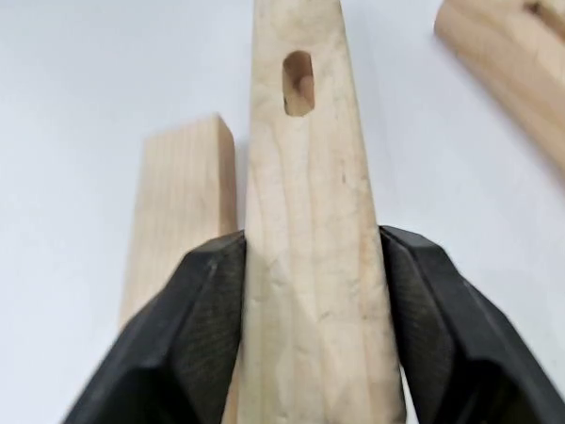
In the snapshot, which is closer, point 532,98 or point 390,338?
point 390,338

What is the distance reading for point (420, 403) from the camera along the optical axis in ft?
0.197

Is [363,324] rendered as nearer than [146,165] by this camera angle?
Yes

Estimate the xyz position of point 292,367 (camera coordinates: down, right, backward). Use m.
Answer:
(0.040, 0.003, -0.071)

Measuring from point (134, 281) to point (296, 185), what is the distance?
3.03 inches

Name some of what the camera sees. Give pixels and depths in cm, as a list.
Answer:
- wooden leg (309, 171): 9.3 cm

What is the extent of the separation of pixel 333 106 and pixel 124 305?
10.9 centimetres

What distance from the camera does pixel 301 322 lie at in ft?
0.244

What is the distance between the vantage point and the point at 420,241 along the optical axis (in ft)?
0.237

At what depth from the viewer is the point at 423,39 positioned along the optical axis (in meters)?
0.169

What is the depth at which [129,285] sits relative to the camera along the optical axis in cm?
11.6

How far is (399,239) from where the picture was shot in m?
0.075

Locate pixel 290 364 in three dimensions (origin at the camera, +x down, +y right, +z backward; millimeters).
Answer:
(39, 2, -71)

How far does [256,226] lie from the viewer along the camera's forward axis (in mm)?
90

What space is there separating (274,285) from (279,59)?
90 millimetres

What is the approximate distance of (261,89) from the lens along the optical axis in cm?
11.3

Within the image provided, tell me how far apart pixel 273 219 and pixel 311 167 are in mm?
21
